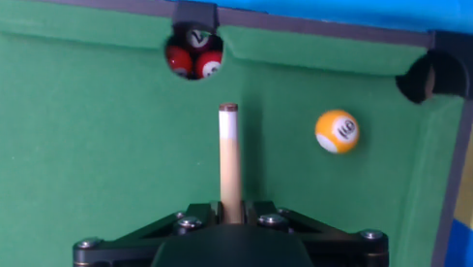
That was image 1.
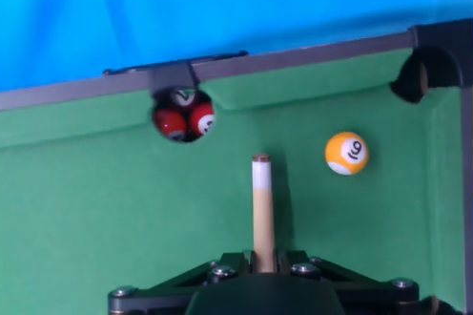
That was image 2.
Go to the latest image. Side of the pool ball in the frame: right.
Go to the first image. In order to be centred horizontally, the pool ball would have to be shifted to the left.
